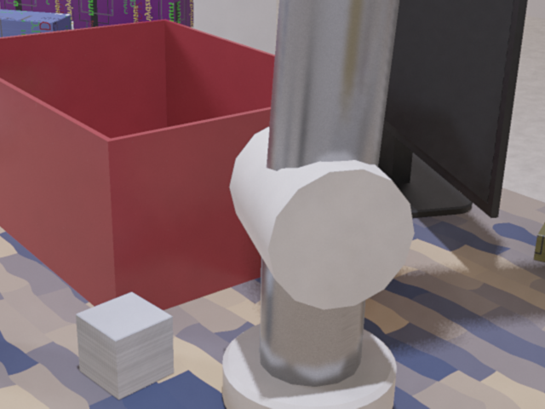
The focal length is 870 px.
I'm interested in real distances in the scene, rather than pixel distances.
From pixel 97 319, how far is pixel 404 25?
0.50 m

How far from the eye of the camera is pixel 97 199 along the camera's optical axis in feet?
2.43

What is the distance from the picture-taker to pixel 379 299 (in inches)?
32.31

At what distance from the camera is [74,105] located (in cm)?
111.4

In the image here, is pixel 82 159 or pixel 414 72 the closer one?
pixel 82 159

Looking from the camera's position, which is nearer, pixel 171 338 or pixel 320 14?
pixel 320 14

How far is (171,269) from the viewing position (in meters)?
0.78

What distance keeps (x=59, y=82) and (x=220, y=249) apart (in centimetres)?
40.2

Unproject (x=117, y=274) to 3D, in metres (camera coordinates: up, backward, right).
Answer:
(-0.060, -0.749, -0.132)

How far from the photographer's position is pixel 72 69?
1.10 m

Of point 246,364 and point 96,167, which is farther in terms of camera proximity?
point 96,167

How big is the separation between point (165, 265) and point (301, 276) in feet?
0.78

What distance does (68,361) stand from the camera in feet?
2.34

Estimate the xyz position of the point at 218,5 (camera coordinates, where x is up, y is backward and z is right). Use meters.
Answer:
(0.653, -2.874, -0.177)

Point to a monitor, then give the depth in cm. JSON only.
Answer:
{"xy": [451, 103], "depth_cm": 86.6}

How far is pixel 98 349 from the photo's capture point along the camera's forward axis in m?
0.67

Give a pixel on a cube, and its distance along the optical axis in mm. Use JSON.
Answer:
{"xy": [125, 344], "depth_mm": 655}

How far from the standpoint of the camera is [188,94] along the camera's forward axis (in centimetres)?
114.8

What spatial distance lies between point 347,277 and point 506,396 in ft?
0.65
